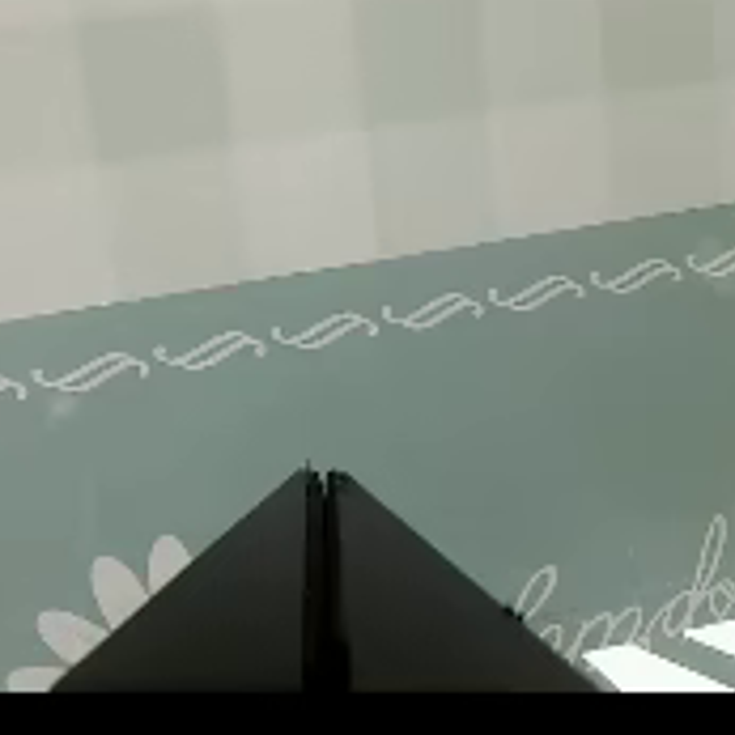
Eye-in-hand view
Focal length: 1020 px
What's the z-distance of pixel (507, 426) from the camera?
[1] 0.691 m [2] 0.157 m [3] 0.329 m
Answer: 3
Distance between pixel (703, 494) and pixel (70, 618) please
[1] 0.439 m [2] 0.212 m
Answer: 2
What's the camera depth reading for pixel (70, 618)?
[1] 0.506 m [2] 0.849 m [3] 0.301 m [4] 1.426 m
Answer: 3
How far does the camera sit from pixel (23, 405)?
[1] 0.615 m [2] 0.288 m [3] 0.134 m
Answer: 2
